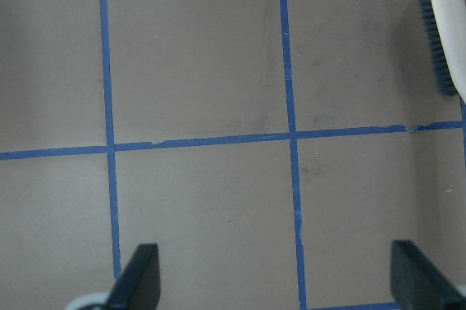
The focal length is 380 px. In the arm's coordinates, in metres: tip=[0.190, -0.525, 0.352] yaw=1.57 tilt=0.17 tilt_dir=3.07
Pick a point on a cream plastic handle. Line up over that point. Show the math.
Cream plastic handle: at (451, 15)
Spot straight below the gripper: (251, 177)
Offset right in the image ≈ 0.247 m
Offset up in the image ≈ 0.200 m
Image right, in the arm's axes = (cos(yaw), sin(yaw)) = (cos(1.57), sin(1.57)) = (0.001, 1.000)
Image up, in the arm's axes = (-sin(yaw), cos(yaw)) = (-1.000, 0.001)
Move = offset right × image right + offset up × image up = 0.247 × (0.001, 1.000) + 0.200 × (-1.000, 0.001) = (-0.200, 0.247) m
Target = tip + move = (0.190, -0.525) + (-0.200, 0.247) = (-0.010, -0.278) m
Length of the move = √((-0.200)² + 0.247²) = 0.318 m
Lined up to begin with (within 0.02 m)? 0.318 ≥ 0.02, so no
